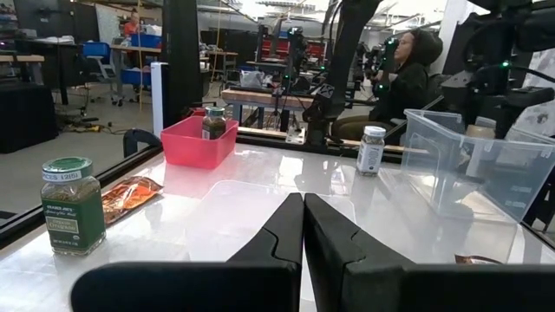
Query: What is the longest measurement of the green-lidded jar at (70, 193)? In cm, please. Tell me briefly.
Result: Approximately 11.3 cm.
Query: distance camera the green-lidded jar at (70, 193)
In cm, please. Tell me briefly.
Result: 29.7 cm, roughly.
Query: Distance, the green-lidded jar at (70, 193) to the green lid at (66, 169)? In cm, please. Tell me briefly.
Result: It comes to 2.7 cm.
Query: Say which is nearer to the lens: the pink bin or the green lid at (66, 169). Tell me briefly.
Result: the green lid
